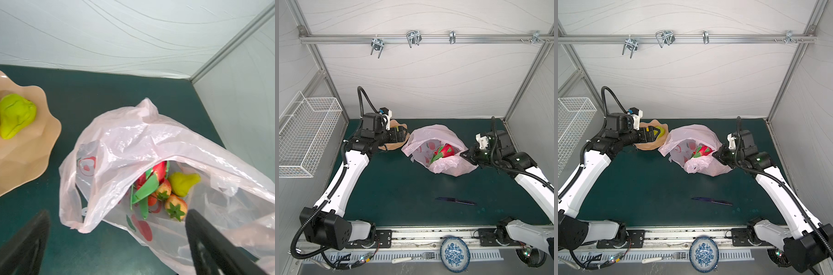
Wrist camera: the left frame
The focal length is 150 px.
[INFO] closest to claw, the plastic bag at [136, 142] or the green pear at [15, 116]: The plastic bag.
[INFO] the yellowish pear at [184, 182] left-right relation to gripper: Right.
[INFO] fingertips to the yellowish pear at [184, 182] along approach axis: 26.2 centimeters.
